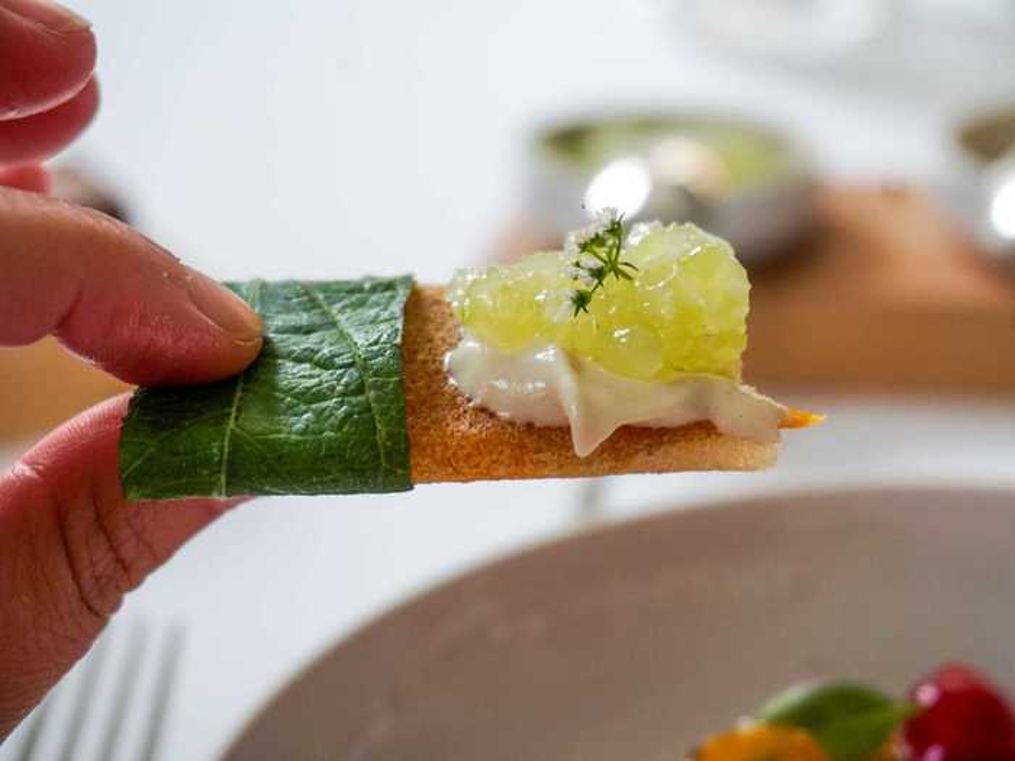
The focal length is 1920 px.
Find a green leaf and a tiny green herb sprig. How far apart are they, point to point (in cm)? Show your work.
Green leaf: at (286, 405), depth ≈ 23.4 cm
Tiny green herb sprig: at (596, 257), depth ≈ 23.6 cm
Offset across the image ≈ 4.2 cm
Depth offset = 23.6 - 23.4 = 0.2 cm
Straight-line distance = √(offset across the image² + depth offset²) = √(4.2² + 0.2²) = 4.2 cm
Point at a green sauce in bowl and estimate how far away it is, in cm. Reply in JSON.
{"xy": [650, 131], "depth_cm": 51.5}
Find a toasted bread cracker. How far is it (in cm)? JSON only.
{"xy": [529, 445], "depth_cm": 23.6}
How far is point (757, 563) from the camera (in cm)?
33.7
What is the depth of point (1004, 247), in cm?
44.9
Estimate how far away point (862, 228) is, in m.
0.486
